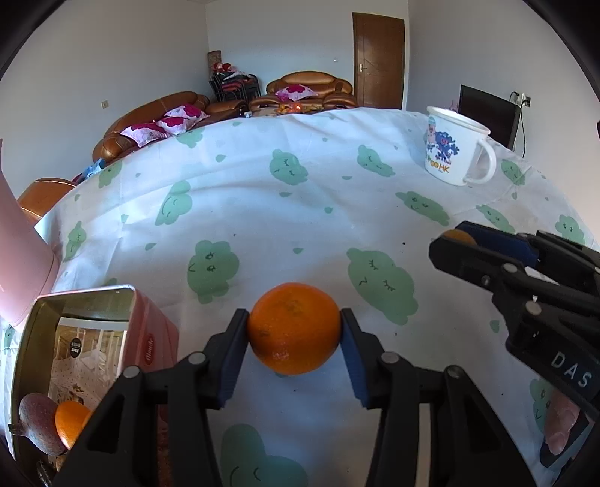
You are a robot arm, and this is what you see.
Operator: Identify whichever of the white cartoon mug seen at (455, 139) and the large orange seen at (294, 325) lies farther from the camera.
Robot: the white cartoon mug
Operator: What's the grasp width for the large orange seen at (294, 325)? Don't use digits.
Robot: four centimetres
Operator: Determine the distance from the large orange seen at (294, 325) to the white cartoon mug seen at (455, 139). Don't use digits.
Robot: twenty-nine centimetres
